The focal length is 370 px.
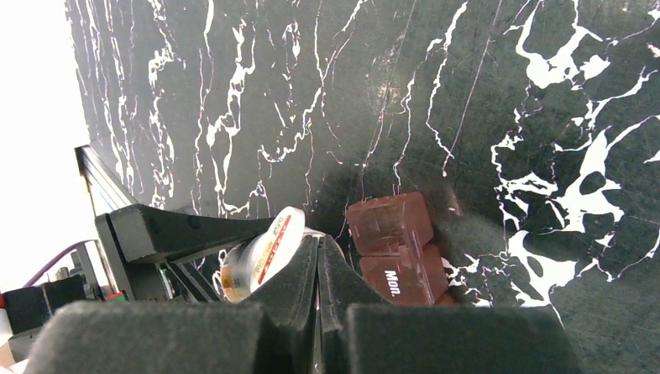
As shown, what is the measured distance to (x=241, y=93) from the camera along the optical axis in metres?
0.265

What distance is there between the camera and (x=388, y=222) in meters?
0.180

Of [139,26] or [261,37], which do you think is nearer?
[261,37]

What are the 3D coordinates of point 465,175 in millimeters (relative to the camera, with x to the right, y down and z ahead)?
(62, -5, 169)

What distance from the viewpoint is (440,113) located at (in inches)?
6.63

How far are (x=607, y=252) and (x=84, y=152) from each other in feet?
2.358

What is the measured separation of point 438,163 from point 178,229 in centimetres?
12.7

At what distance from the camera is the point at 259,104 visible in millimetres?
256

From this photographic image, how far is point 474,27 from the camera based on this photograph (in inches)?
5.86

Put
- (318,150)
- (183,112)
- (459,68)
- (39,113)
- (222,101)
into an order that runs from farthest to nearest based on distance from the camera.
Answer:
(39,113), (183,112), (222,101), (318,150), (459,68)

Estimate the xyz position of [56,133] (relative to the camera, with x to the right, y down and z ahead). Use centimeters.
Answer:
(-44.3, -8.7, 57.7)

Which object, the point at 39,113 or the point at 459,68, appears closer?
the point at 459,68

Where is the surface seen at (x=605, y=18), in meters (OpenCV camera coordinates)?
(0.090, -0.055, 0.122)

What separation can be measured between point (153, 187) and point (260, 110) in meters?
0.256

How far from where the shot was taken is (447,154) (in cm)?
17.2

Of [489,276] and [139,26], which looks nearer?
[489,276]

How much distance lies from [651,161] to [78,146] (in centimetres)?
72.9

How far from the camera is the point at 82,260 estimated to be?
140 mm

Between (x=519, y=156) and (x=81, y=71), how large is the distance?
570 mm

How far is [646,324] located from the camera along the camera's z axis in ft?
0.450

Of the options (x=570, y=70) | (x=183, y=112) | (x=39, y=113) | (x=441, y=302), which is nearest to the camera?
(x=570, y=70)

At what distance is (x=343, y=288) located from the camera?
0.087 metres

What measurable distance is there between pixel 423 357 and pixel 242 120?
0.264m
